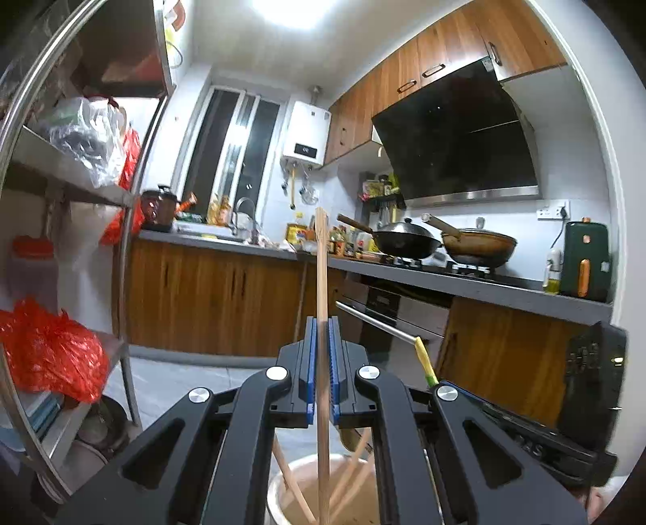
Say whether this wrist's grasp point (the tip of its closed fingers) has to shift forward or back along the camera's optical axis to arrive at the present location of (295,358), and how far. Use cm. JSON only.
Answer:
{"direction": "back", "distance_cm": 4.0}

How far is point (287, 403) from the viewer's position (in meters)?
0.07

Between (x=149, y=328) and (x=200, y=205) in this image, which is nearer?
(x=149, y=328)

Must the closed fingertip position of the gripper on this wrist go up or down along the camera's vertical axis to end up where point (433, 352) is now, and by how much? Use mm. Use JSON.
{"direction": "down", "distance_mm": 209}

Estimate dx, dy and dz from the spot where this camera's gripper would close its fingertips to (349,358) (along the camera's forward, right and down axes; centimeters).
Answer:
(-3.9, 1.2, 0.2)

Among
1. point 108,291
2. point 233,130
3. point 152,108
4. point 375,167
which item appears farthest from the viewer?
point 233,130

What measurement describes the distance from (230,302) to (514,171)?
63.81 inches

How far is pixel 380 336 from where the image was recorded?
0.83 metres

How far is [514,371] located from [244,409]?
57.9cm

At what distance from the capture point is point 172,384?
3.481 ft

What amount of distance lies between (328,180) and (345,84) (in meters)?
0.94

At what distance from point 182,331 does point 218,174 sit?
1328 millimetres

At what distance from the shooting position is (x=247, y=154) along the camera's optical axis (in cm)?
200.2

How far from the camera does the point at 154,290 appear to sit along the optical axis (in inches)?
47.12

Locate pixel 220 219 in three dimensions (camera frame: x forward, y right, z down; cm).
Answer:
(186.9, -79.7, -36.4)

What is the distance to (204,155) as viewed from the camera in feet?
6.04

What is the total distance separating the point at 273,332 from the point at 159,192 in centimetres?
114.9

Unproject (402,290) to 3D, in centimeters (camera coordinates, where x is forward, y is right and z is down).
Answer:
(79.3, 27.4, 8.4)

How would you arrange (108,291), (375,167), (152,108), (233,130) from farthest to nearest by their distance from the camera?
1. (233,130)
2. (375,167)
3. (152,108)
4. (108,291)

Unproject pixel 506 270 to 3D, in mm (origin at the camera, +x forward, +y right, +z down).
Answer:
(894, 843, 25)

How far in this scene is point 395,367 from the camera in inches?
29.14

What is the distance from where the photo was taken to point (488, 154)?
33.23 inches

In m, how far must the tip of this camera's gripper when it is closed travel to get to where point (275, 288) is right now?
1.40

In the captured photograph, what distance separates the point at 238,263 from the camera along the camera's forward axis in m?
1.39

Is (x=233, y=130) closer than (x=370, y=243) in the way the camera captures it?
No

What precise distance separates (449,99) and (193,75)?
1.96 metres

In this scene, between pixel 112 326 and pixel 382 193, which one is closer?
pixel 112 326
